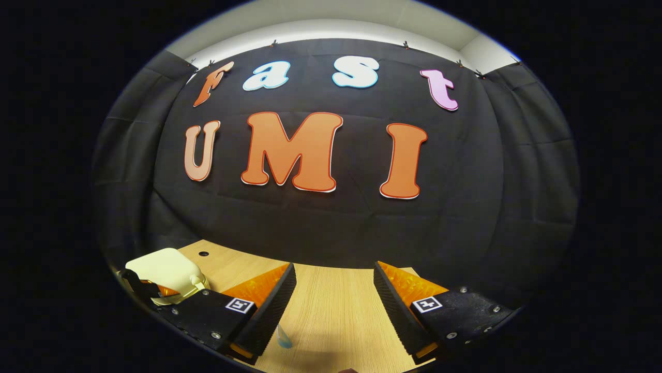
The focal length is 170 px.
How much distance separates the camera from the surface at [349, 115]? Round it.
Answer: 20 in
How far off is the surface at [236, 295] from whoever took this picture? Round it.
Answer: 3 in
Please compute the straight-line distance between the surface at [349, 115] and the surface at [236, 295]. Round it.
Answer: 23 in
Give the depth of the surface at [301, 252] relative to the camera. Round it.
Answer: 25 in
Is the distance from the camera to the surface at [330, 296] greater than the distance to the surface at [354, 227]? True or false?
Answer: false
